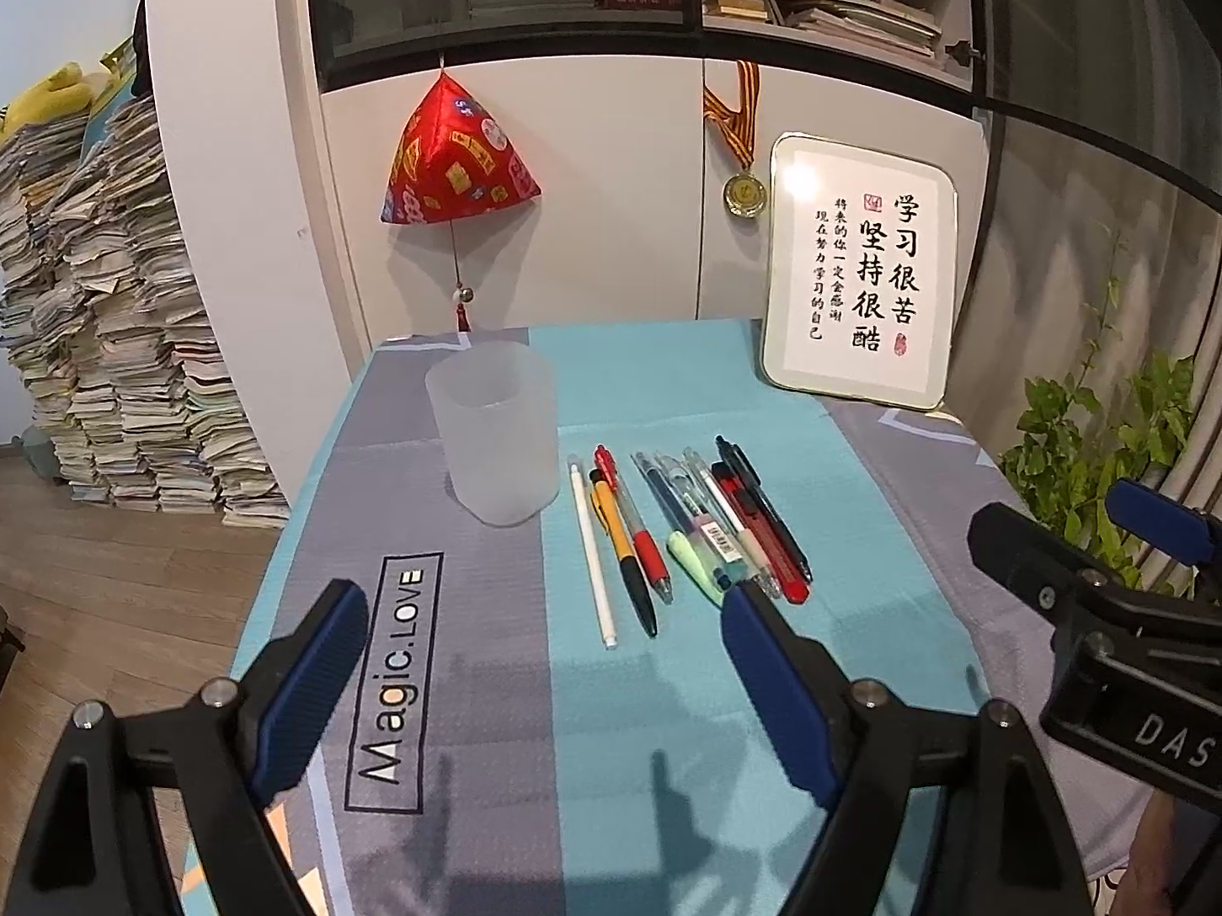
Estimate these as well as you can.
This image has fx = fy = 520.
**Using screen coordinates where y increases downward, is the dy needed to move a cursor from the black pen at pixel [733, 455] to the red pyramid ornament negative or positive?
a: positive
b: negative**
b: negative

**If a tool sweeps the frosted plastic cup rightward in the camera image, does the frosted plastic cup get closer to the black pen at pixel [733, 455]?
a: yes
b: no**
a: yes

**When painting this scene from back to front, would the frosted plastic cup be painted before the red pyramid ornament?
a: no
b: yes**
a: no

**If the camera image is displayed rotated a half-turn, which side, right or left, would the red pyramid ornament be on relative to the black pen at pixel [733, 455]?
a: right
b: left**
a: right

